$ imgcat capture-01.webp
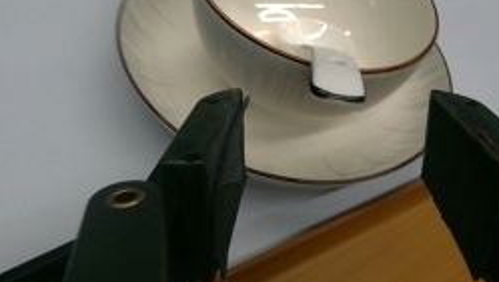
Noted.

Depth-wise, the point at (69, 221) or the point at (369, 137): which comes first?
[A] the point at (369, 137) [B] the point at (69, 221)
[B] the point at (69, 221)
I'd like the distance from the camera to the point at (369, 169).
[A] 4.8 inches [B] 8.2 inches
[B] 8.2 inches
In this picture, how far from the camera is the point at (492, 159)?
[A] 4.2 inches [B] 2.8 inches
[B] 2.8 inches
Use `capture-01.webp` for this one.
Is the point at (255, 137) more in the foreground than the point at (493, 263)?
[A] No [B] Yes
[A] No
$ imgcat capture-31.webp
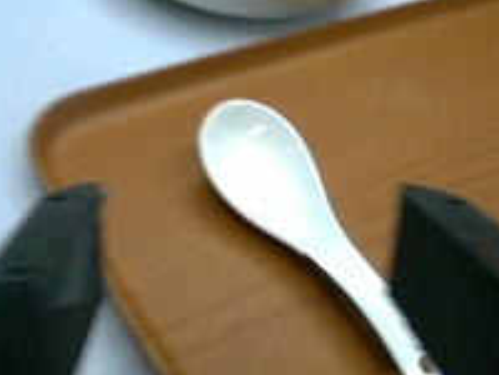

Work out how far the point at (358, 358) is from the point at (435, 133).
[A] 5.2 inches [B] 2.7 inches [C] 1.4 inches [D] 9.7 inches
[A] 5.2 inches
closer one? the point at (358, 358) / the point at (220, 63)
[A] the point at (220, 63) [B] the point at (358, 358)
[B] the point at (358, 358)
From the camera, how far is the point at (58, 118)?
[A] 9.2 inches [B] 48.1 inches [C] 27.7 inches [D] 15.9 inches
[A] 9.2 inches
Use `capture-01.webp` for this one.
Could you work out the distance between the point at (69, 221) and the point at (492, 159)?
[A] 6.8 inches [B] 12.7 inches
[A] 6.8 inches
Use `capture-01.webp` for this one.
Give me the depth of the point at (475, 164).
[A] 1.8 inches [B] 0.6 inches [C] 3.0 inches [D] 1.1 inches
[C] 3.0 inches
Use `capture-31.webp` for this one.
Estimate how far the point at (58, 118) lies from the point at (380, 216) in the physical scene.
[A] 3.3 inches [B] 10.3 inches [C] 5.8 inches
[C] 5.8 inches
